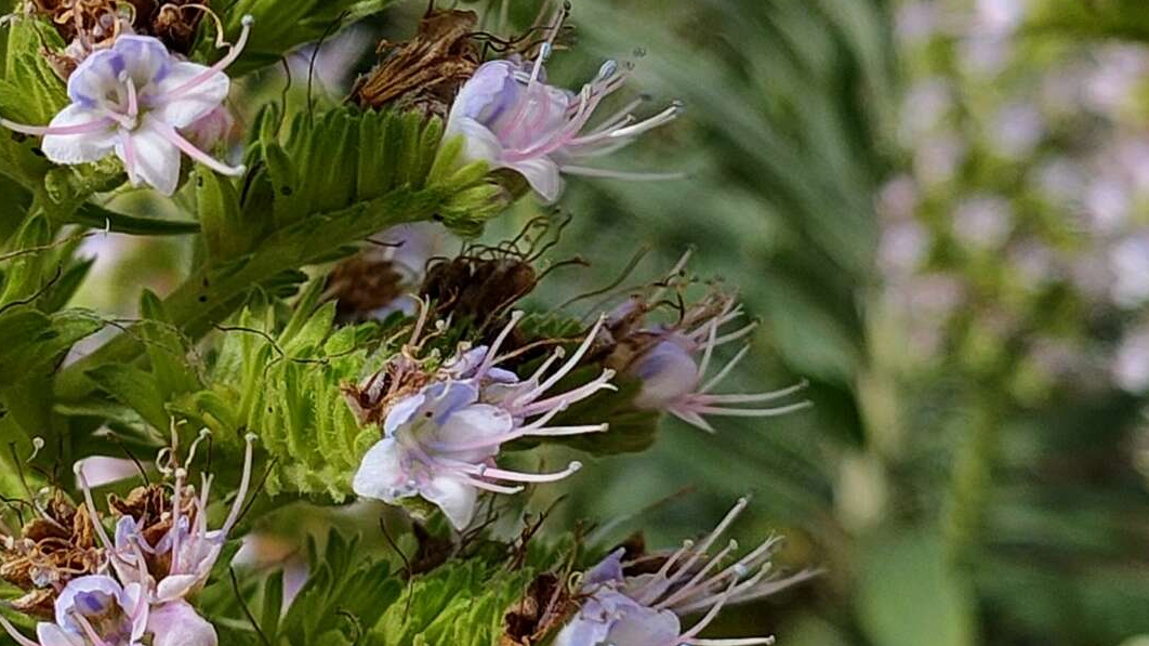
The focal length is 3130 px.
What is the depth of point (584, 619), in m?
0.192
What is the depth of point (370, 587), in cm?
19.7
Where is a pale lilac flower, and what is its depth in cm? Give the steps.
Position in the image: (475, 430)
Endpoints: (353, 491), (606, 370)
Span in pixels = √((606 − 353)² + (491 − 370)²) = 280 px
True span ≈ 1.7 cm
Distance from the camera = focal length × true span ÷ span in pixels = 3130 × 1.7 ÷ 280 = 19.0 cm
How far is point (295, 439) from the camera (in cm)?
19.2
